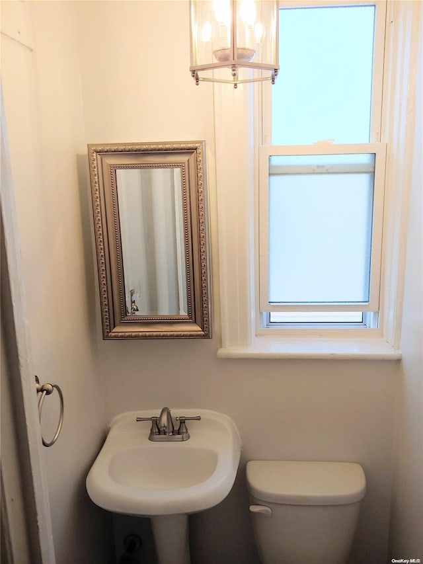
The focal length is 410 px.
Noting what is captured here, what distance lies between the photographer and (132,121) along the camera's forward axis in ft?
4.26

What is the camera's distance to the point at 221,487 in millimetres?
1146

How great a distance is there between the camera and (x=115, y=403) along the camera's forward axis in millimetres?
1485

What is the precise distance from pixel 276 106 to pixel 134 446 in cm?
127

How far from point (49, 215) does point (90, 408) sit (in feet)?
2.15

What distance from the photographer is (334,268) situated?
58.5 inches

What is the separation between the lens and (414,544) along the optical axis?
1.23 meters

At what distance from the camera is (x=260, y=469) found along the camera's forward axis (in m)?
1.42

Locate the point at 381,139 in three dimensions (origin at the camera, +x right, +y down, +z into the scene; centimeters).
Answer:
(58, -49, 140)

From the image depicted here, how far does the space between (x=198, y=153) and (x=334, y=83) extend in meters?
0.58

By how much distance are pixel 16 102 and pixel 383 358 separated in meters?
1.28

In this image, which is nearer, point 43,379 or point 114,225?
point 43,379

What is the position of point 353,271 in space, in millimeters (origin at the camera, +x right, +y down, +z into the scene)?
(516, -38, 1479)

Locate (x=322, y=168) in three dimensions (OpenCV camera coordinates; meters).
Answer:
(0.39, -0.40, 1.42)

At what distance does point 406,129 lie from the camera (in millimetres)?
1261

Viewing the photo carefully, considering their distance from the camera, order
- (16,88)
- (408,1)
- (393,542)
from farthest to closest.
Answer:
(393,542) → (408,1) → (16,88)

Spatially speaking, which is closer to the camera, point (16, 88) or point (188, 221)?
point (16, 88)

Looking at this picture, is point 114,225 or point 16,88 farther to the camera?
point 114,225

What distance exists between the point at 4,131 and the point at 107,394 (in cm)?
104

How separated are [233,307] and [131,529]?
964mm

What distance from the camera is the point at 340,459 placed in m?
1.46

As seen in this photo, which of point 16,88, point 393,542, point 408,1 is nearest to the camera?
point 16,88

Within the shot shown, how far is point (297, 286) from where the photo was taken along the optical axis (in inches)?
59.5
